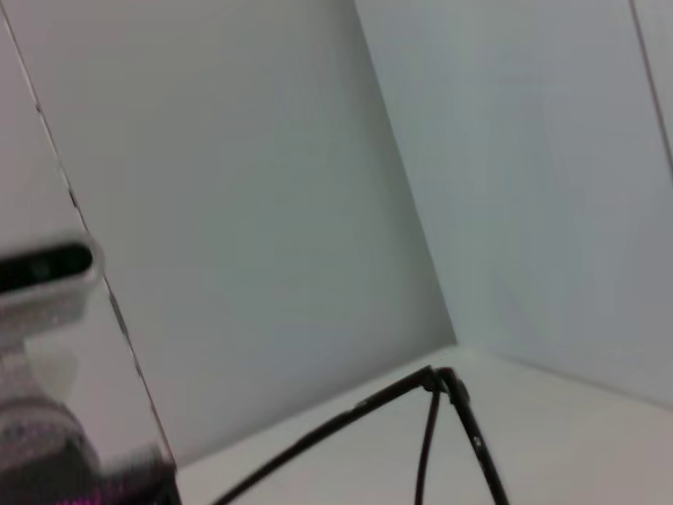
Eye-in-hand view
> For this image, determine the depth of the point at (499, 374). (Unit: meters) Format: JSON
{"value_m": 0.776}
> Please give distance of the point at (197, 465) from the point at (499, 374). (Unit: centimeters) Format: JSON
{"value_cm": 34.6}
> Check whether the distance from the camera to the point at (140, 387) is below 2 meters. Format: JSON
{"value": true}
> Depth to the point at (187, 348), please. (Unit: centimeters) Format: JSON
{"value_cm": 76.1}
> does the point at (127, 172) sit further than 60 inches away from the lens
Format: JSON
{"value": false}
